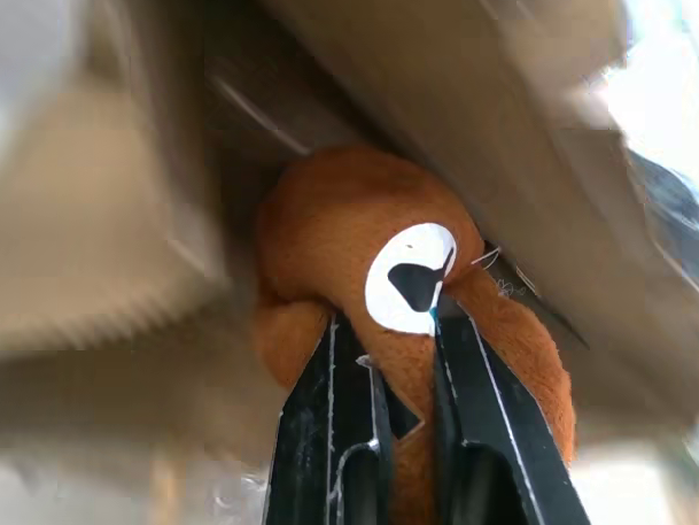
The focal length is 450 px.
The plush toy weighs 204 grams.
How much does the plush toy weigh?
The plush toy weighs 204 grams.
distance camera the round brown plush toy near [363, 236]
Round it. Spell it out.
Eight centimetres.
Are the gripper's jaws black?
Yes, they are.
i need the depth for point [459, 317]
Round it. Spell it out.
Eight centimetres.
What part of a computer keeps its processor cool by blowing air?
The fan
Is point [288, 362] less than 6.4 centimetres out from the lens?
No.
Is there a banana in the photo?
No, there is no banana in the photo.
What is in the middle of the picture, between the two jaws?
A brown plush toy
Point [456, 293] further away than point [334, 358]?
Yes.
